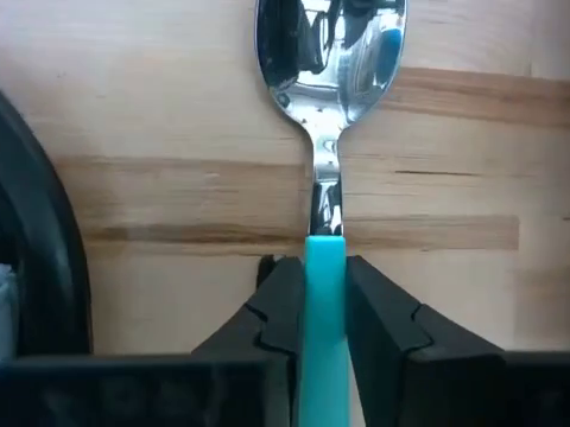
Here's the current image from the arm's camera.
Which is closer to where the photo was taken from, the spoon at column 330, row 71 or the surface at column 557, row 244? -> It looks like the spoon at column 330, row 71 is nearer.
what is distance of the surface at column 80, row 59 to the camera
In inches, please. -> It's roughly 3.6 inches from the lens.
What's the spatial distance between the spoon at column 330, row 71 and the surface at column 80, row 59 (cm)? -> Straight line: 6.1 centimetres.
